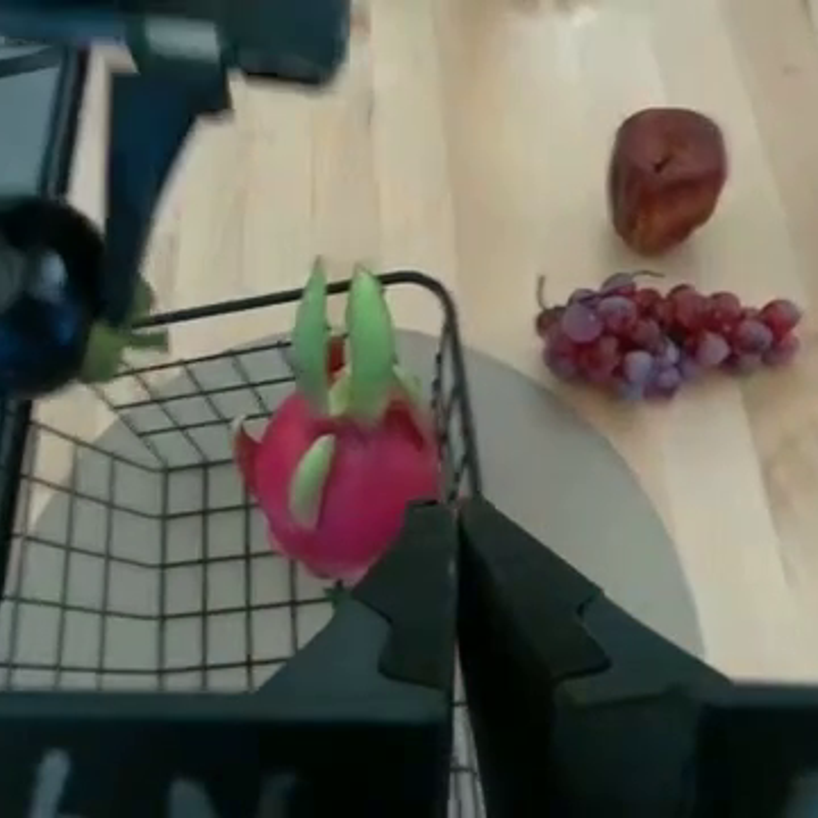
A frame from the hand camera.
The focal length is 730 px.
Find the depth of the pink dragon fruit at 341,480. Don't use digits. three hundred fourteen millimetres
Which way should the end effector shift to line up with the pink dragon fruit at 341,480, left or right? left
